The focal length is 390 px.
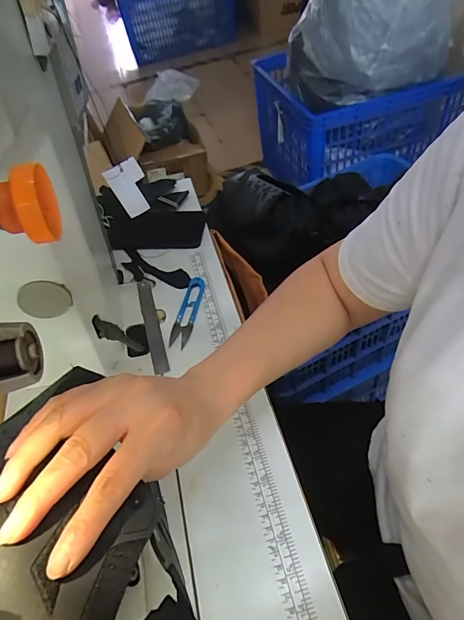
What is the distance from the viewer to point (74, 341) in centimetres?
41.4

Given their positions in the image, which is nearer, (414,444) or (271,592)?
(414,444)

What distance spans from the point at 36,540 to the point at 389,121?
166.5 centimetres

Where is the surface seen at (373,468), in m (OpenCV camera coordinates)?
(0.182, 0.203, 0.497)

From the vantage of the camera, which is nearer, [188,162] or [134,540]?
[134,540]

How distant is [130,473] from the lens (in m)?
0.21

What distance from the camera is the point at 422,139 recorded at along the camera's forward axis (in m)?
1.67

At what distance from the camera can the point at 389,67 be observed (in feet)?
4.19

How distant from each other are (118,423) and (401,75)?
1537mm

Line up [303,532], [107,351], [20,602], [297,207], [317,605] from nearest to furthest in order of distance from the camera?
[20,602]
[317,605]
[303,532]
[107,351]
[297,207]

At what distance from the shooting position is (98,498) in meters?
0.20

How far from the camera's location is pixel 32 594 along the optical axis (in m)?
0.18

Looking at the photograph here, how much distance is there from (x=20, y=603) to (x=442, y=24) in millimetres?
1633

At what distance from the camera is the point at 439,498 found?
0.26 m

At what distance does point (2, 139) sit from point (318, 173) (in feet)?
5.04

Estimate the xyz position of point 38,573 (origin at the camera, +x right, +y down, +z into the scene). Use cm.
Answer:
(-9.3, 12.6, 18.5)

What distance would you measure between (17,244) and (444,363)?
331mm

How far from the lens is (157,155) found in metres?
1.61

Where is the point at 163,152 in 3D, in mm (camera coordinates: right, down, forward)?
(-288, -660, 1623)

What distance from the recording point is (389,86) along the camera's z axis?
135.0 centimetres

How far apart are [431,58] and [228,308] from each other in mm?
1289

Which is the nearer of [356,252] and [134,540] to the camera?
[134,540]

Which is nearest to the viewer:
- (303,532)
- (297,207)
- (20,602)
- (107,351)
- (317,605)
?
(20,602)
